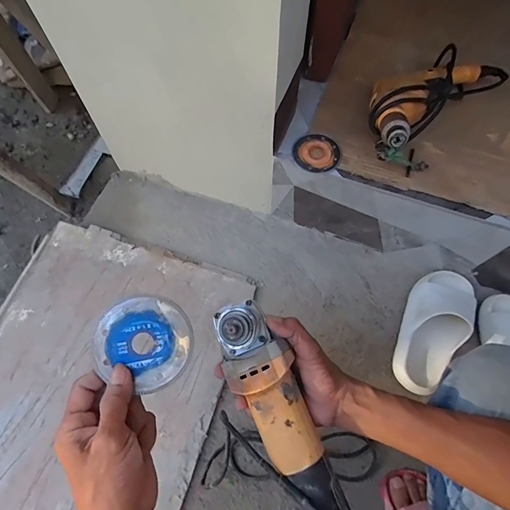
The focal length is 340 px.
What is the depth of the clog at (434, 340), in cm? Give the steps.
Endpoints: (450, 272), (420, 395)
Real span ≈ 24.5 cm
Span in pixels = √((450 - 420)² + (395 - 272)²) = 127 px
Distance from the camera = focal length · real span / span in pixels = 340 · 24.5 / 127 = 65.6 cm
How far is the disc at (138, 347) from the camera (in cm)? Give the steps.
Endpoints: (93, 345), (193, 345)
Real span ≈ 9.4 cm
Span in pixels = 193 - 93 = 100 px
Distance from the camera = focal length · real span / span in pixels = 340 · 9.4 / 100 = 32.0 cm
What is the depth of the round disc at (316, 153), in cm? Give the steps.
Endpoints: (292, 153), (340, 153)
Real span ≈ 8.6 cm
Span in pixels = 340 - 292 = 48 px
Distance from the camera = focal length · real span / span in pixels = 340 · 8.6 / 48 = 60.9 cm
